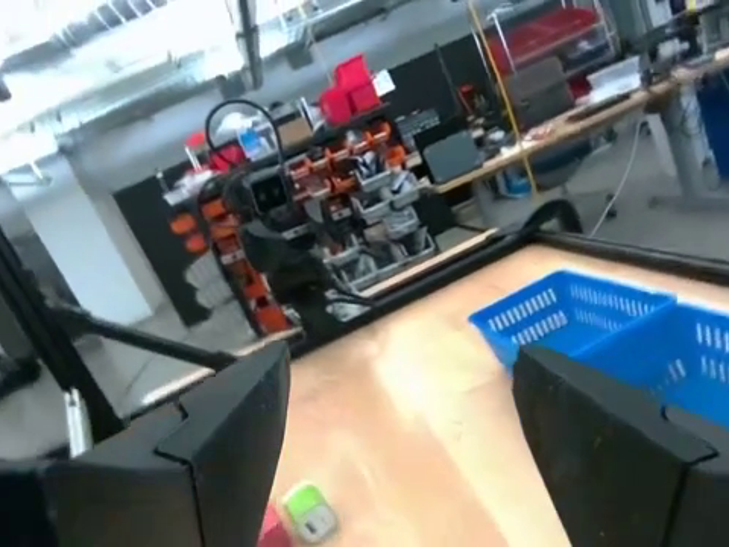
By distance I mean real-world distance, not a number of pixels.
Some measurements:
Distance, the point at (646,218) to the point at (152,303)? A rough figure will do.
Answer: ~401cm
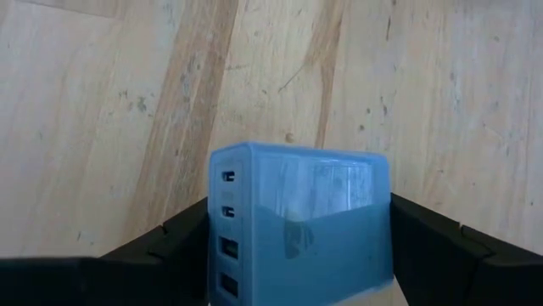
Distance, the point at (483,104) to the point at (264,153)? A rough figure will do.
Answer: ~11cm
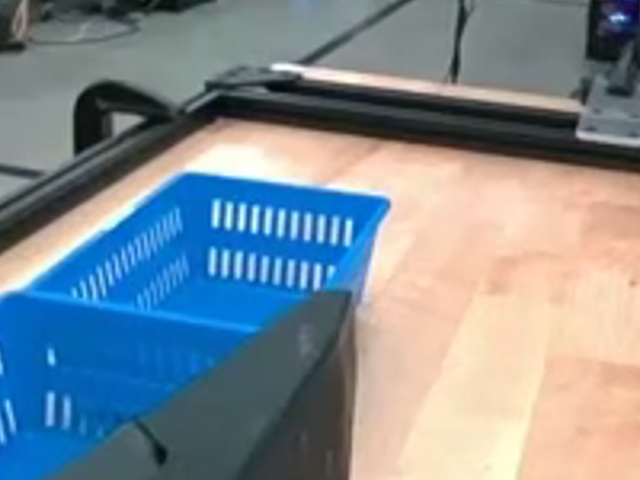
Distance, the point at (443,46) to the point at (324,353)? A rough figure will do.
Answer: ~351cm
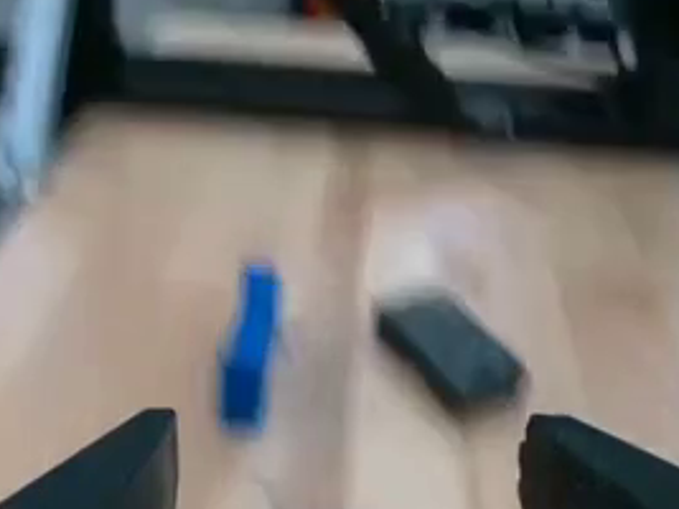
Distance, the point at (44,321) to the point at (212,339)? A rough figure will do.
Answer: ~7cm
